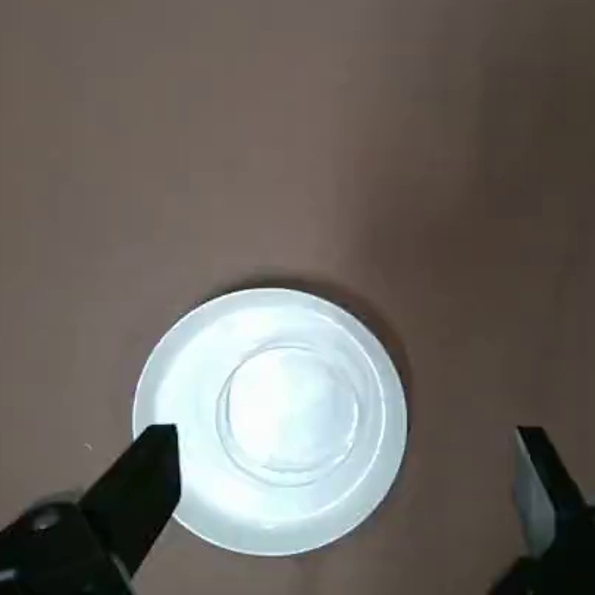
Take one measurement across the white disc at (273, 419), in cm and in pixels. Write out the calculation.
True span ≈ 18.1 cm
Edges: (215, 300), (332, 539)
Apparent span = √((332 - 215)² + (539 - 300)²) = 266 px
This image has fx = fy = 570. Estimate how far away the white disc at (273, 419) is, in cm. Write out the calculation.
Distance from the camera = focal length × true span / apparent span = 570 × 18.1 / 266 = 38.8 cm
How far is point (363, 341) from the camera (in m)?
0.383
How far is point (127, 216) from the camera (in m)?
0.390
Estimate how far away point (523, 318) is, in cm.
40.1
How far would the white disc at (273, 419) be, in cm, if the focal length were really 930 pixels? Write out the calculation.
Distance from the camera = focal length × true span / apparent span = 930 × 18.1 / 266 = 63.3 cm
